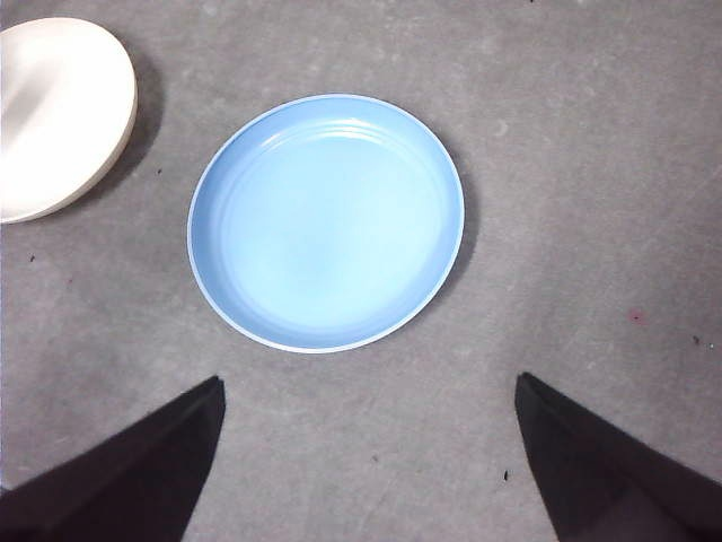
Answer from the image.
**Question:** Tell the distance of the fingers tips to the blue plate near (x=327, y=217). Measure in centimetres.
**Answer:** 27.0 cm.

